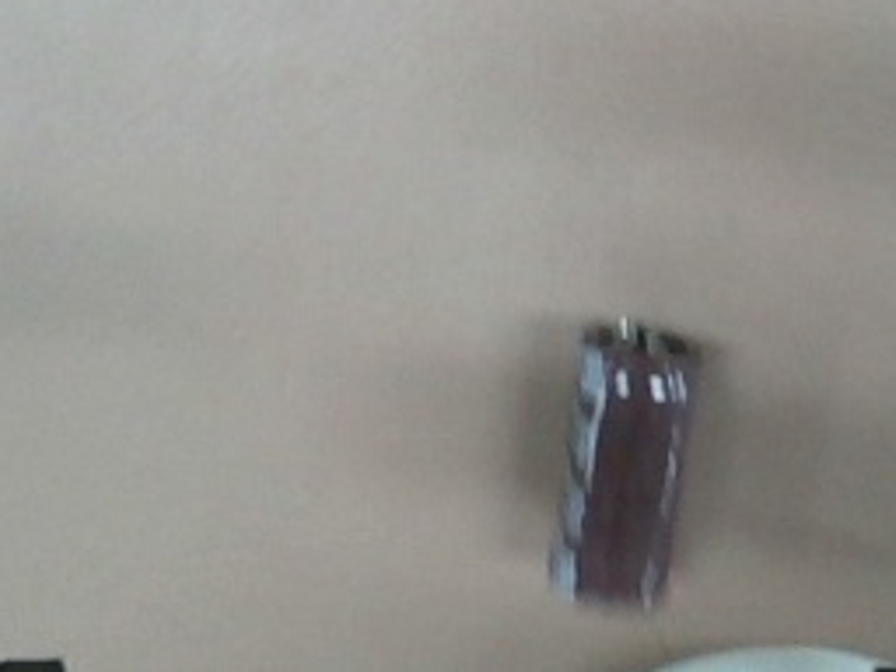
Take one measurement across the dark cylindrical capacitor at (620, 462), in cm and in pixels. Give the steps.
Actual size ≈ 2.6 cm
Edges: (570, 456), (681, 471)
Apparent size = √((681 − 570)² + (471 − 456)²) = 112 px
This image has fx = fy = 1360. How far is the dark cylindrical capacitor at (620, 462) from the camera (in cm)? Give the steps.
Depth = focal length × actual size / apparent size = 1360 × 2.6 / 112 = 31.6 cm
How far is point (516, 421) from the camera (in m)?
0.33
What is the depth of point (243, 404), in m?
0.33
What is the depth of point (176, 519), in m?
0.34
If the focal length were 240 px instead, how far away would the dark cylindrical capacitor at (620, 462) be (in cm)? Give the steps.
Depth = focal length × actual size / apparent size = 240 × 2.6 / 112 = 5.6 cm
